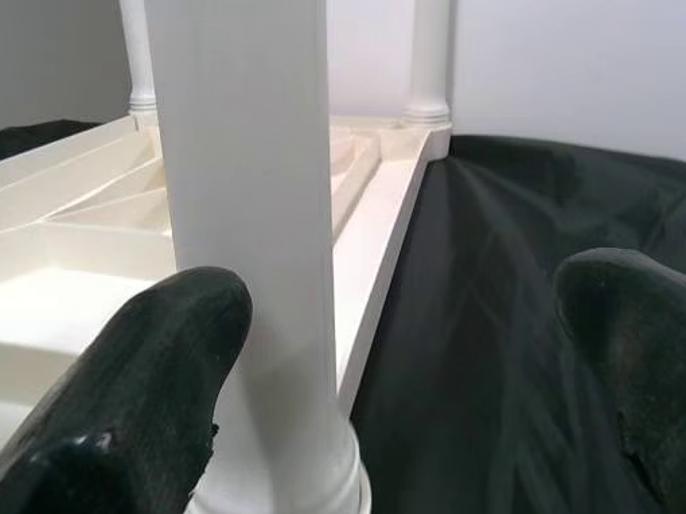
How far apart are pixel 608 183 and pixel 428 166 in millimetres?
181

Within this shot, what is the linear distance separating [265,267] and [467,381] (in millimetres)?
167

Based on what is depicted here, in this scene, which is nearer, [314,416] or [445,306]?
[314,416]

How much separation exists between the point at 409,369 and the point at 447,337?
35 millimetres

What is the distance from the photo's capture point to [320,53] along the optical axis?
106 millimetres

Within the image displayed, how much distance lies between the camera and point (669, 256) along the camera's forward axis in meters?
0.373

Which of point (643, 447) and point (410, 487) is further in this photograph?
point (410, 487)

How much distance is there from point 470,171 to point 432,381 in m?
0.351

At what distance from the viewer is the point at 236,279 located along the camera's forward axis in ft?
0.317

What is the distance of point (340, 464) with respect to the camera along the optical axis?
0.148 metres

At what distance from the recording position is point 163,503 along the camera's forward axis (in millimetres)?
67

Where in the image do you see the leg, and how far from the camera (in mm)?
(245, 178), 105 mm

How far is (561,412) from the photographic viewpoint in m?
0.233

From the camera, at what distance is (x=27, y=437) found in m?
0.060

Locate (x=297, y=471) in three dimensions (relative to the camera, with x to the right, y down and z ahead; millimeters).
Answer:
(-11, 52, 135)

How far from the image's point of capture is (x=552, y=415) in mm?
231

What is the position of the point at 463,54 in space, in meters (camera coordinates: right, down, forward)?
(0.126, -0.212, 0.554)

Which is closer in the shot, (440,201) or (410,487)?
(410,487)
